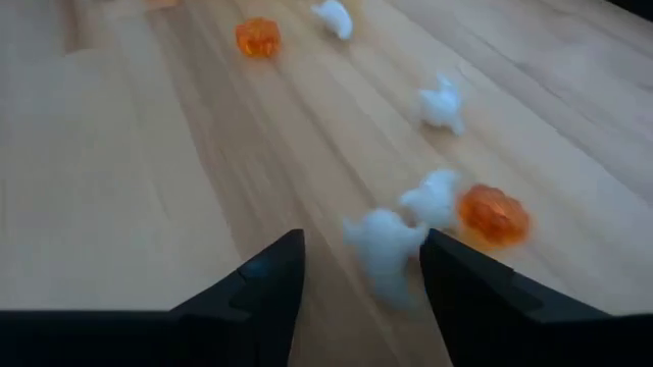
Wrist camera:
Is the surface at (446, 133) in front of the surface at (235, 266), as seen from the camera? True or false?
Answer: False
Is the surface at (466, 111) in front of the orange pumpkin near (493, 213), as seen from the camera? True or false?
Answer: False
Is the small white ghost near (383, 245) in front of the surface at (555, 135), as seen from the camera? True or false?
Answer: True
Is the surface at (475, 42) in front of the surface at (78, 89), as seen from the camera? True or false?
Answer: False
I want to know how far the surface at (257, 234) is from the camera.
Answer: It's about 116 mm away.
